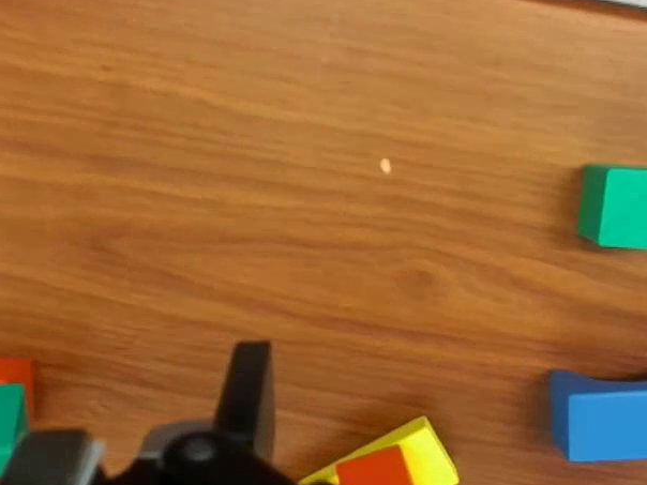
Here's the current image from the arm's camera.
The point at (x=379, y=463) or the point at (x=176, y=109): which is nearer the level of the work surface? It's the point at (x=176, y=109).
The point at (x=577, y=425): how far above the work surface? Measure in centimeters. Its height is 2.5 centimetres.
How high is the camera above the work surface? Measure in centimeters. The camera is at 33.8 centimetres.
